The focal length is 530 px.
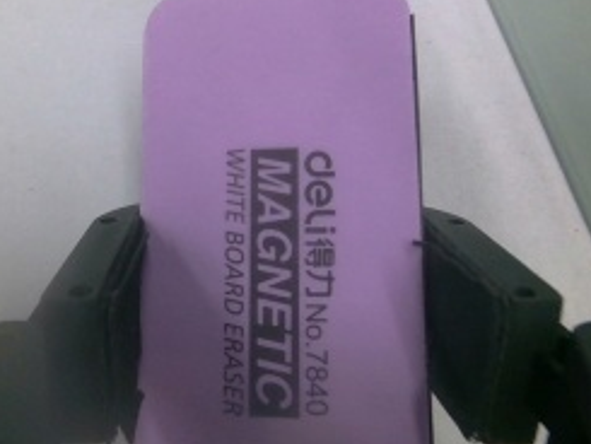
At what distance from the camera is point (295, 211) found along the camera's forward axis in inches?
3.17

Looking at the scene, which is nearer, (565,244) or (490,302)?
(490,302)

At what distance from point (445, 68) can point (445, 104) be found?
1.1 centimetres

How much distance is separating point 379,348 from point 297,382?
1.3 centimetres

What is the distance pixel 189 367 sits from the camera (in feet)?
0.259

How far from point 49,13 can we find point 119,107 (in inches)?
1.50

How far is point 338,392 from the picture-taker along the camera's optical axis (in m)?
0.077

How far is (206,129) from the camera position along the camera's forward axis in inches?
3.27

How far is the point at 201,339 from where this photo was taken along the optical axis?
0.079m

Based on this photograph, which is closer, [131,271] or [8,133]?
[131,271]

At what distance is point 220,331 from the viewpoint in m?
0.079

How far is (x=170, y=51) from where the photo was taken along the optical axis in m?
0.086

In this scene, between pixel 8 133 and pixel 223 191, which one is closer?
pixel 223 191

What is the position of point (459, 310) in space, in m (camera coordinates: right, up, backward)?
(0.022, -0.012, -0.076)

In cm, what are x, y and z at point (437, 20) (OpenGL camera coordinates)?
(3.9, 5.7, -15.2)

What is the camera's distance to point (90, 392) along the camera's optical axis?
66 mm

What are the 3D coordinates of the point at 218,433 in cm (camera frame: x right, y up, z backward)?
(-1.1, -3.1, -7.7)

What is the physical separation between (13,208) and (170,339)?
0.246 feet

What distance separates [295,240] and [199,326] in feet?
0.065

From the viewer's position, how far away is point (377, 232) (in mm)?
80
